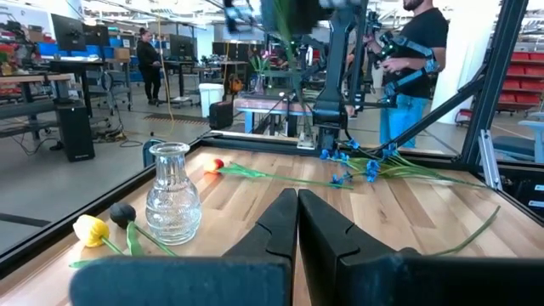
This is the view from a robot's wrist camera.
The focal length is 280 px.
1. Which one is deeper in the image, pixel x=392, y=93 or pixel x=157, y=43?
pixel x=157, y=43
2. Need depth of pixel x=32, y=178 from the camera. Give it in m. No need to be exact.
2.6 m
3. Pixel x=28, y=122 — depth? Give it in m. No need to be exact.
3.2 m
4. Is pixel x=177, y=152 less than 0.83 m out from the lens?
yes
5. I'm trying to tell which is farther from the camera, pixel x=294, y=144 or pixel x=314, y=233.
pixel x=294, y=144
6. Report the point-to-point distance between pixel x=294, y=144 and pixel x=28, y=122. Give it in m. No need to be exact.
3.8 m
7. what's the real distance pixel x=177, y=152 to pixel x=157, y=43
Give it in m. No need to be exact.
5.3 m
